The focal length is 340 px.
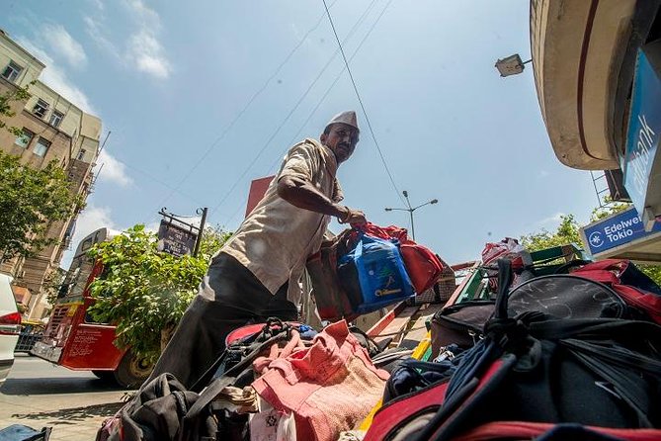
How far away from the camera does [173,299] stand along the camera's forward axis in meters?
5.20

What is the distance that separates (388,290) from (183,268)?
4.40 m

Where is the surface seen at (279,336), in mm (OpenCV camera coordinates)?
(-233, 527, 1530)

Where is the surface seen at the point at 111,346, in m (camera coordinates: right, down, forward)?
(-4.69, 2.69, 7.20)

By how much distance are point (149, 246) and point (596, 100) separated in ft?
19.7

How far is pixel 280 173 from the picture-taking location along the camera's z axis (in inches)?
90.9

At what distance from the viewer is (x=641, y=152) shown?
6.56ft

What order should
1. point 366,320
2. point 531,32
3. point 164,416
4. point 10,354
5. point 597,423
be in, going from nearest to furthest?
point 597,423 → point 164,416 → point 531,32 → point 10,354 → point 366,320

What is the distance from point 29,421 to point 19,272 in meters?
34.4

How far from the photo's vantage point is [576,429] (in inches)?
15.9

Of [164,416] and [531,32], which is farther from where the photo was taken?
[531,32]

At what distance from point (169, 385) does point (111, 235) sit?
8055mm

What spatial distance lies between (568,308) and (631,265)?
0.74 m

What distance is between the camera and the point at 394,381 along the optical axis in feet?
2.64

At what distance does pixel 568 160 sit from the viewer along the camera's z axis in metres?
3.29

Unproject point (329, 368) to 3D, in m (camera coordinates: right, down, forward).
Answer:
(0.00, 0.53, 1.21)

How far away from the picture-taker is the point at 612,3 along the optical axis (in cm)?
162

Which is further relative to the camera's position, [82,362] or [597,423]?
[82,362]

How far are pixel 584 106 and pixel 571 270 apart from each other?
1379mm

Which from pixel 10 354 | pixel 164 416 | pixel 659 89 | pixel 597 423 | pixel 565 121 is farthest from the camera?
pixel 10 354

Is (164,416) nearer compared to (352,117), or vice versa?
(164,416)

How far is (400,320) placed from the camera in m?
3.93

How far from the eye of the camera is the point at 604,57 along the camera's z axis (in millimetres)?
1998
